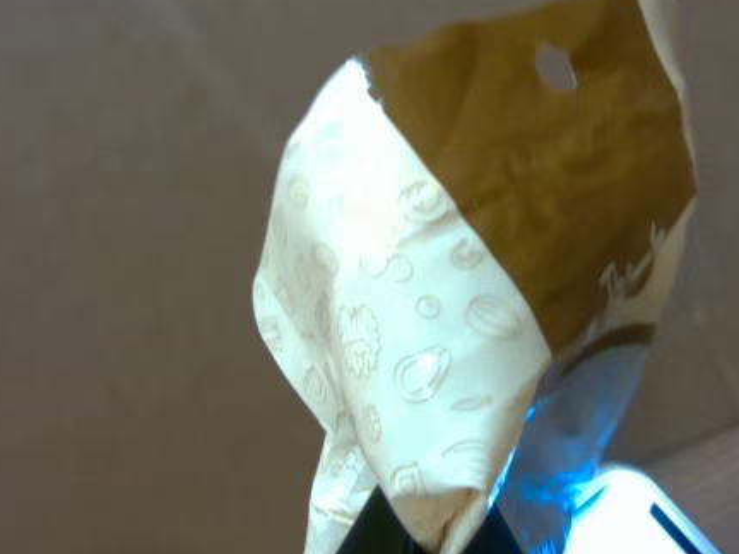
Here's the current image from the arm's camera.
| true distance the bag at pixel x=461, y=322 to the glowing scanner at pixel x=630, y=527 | 0.275 m |
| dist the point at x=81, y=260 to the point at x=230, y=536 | 0.258 m |
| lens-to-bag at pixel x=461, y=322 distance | 0.078 m |
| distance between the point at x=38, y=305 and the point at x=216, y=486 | 0.176 m |
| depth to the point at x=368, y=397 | 0.080 m |
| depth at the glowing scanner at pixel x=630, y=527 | 0.284 m |
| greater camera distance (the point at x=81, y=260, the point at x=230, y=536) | the point at x=230, y=536 |
